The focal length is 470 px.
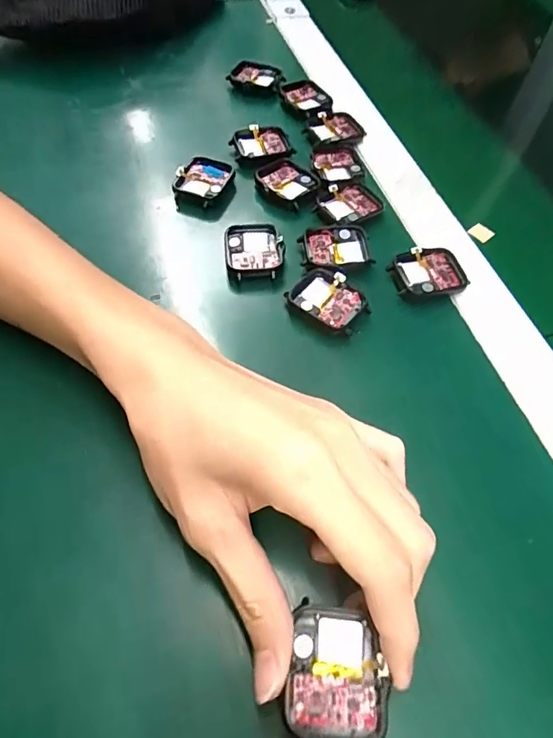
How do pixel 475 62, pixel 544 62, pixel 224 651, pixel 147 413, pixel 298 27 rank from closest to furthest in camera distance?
1. pixel 147 413
2. pixel 224 651
3. pixel 298 27
4. pixel 544 62
5. pixel 475 62

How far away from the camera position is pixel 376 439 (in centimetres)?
22.5

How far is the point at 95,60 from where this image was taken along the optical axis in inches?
16.69

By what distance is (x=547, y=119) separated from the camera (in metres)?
0.775

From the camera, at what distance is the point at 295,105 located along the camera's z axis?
411 mm

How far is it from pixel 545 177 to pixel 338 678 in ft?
3.184

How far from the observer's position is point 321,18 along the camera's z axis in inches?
24.18

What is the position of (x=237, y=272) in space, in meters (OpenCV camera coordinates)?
(-0.025, -0.061, 0.302)

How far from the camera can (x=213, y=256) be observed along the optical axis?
0.561 m

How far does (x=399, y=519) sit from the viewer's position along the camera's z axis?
17.3 centimetres

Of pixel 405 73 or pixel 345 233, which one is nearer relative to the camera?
pixel 345 233

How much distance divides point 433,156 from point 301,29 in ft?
1.438

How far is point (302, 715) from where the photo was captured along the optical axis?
0.167 meters

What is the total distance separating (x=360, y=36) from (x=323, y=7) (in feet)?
0.296

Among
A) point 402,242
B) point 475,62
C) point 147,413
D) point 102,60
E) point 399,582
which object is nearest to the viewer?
point 399,582

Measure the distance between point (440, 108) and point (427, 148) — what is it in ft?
0.238

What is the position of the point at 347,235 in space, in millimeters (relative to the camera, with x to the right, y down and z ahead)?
(49, -91, 323)

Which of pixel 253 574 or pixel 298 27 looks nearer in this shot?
pixel 253 574

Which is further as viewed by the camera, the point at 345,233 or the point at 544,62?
the point at 544,62

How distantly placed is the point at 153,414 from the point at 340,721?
133mm

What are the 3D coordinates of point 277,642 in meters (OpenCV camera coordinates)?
(0.000, 0.100, 0.173)

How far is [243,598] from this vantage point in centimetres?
17.8

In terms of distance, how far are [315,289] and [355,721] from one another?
218 millimetres
